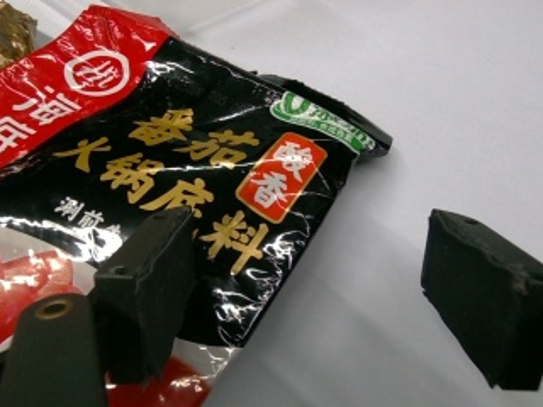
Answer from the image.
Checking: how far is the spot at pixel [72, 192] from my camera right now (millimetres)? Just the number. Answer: 110
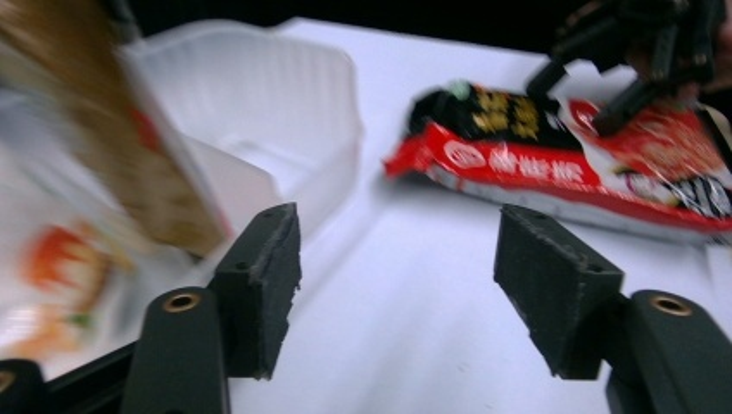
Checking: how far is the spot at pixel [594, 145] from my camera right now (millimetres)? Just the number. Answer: 261
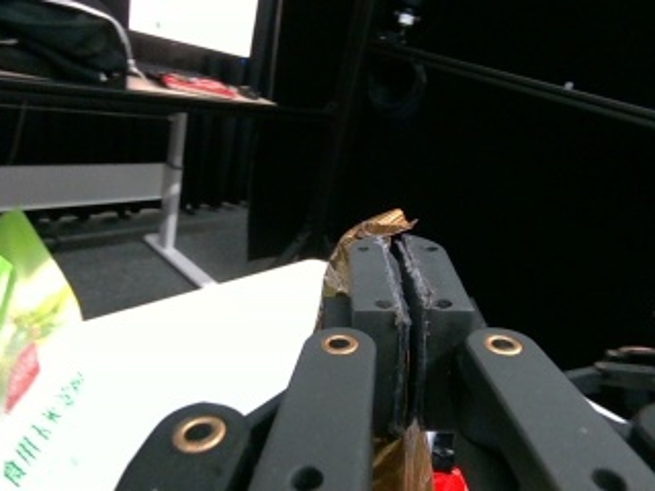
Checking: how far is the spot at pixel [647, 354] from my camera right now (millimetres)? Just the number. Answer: 395
